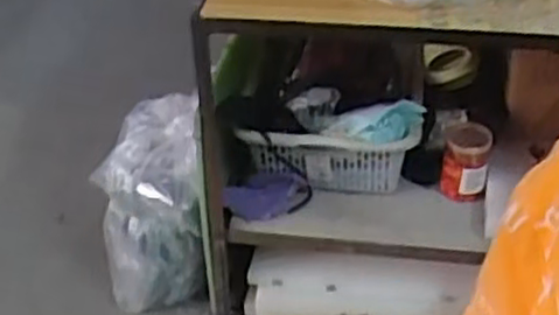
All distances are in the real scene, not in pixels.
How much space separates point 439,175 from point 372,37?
407 mm

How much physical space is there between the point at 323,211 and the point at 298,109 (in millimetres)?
212

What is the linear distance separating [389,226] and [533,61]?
43.4cm

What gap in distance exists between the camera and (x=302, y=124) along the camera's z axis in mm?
1676

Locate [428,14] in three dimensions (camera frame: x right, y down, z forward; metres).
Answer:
(0.247, -0.236, 1.374)

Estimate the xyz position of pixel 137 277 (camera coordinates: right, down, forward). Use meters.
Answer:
(-0.300, 0.251, 1.785)

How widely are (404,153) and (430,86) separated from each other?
0.22m

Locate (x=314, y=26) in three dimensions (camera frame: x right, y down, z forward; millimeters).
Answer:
(60, -225, 1424)

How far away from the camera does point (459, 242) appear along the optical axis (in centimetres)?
164.9

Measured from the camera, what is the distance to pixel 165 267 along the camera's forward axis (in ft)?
5.76

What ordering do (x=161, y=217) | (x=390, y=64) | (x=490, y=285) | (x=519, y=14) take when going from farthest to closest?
1. (x=161, y=217)
2. (x=390, y=64)
3. (x=519, y=14)
4. (x=490, y=285)

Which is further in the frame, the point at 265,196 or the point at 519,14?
the point at 265,196

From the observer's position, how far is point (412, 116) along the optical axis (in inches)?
63.00

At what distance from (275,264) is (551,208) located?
1433 millimetres

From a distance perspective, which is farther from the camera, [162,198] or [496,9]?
[162,198]

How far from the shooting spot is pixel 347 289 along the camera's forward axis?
67.64 inches

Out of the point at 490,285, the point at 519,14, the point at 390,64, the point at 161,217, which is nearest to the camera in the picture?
the point at 490,285

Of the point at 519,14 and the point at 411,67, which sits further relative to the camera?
the point at 411,67

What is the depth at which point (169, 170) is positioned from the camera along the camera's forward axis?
173.9cm

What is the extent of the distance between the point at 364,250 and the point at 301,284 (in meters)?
0.16

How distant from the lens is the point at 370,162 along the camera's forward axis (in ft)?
5.42

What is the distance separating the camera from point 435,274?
5.516ft

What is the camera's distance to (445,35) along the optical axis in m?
1.38
